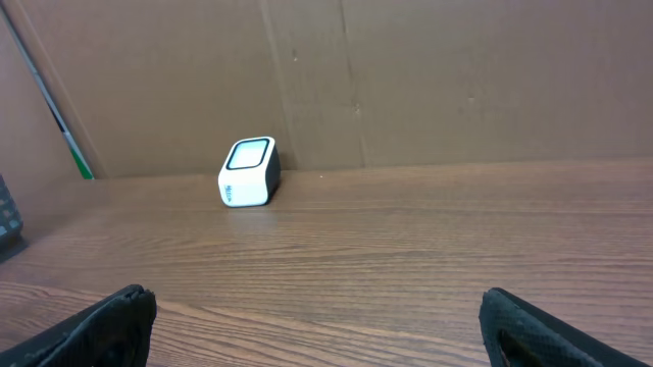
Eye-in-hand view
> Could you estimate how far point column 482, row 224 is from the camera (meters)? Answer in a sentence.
The camera sees point column 482, row 224 at a depth of 0.421 m.
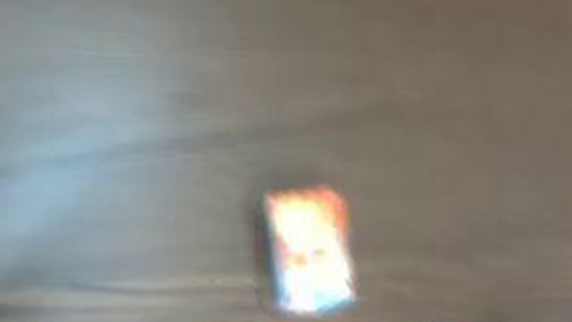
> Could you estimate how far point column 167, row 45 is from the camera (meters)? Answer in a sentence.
The camera sees point column 167, row 45 at a depth of 0.419 m.
